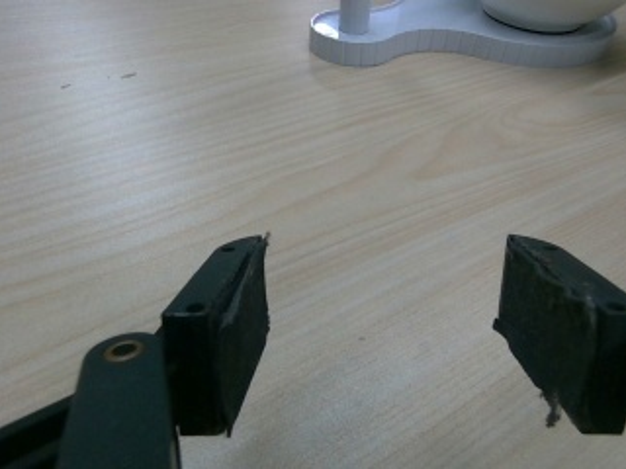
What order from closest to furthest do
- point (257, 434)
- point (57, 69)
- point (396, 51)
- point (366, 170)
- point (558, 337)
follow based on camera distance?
point (558, 337), point (257, 434), point (366, 170), point (57, 69), point (396, 51)

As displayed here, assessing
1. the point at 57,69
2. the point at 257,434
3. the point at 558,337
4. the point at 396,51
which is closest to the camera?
the point at 558,337

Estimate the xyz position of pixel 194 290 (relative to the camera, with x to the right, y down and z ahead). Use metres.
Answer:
(-0.020, 0.010, 0.075)

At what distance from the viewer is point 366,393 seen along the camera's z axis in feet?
0.409

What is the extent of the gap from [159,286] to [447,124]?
0.167m

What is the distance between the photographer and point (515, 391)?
0.410 ft

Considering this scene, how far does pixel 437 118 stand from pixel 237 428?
7.34 inches

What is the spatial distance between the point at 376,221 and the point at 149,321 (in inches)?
3.61

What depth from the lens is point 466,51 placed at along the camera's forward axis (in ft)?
0.939

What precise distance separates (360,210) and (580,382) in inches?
4.69

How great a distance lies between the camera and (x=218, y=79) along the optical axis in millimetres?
253

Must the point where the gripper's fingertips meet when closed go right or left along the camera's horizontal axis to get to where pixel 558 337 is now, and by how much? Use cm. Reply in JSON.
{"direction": "right", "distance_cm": 2.6}

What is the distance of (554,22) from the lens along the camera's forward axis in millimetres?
272

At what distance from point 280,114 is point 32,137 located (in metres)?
0.116

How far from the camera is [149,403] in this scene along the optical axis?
5.6cm

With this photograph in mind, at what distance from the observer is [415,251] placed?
164 millimetres

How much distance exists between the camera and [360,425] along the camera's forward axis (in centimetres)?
11.9

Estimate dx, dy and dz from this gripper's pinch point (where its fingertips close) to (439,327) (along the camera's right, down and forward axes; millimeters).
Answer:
(23, 24, 28)

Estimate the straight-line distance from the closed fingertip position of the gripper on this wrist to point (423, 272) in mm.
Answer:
50

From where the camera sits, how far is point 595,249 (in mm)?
166

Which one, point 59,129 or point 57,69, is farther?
point 57,69

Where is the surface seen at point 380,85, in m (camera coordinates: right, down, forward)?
(0.041, -0.091, 0.254)

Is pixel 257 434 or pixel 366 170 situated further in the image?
pixel 366 170

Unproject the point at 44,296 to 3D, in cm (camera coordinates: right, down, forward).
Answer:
(-8.8, 2.0, 14.7)

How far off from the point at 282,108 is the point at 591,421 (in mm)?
203

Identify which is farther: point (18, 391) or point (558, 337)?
point (18, 391)

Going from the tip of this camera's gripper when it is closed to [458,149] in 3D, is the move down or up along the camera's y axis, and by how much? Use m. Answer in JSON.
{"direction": "up", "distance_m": 0.051}
